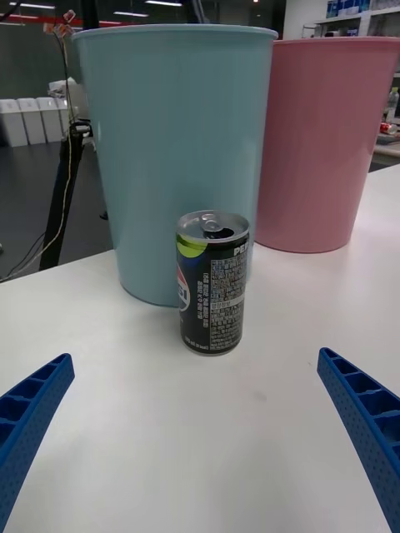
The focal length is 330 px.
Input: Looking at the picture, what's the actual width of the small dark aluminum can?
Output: 1.9 inches
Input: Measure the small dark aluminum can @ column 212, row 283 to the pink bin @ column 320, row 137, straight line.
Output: 8.4 inches
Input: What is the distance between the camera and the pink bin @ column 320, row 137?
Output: 13.1 inches
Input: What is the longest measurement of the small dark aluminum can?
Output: 4.4 inches
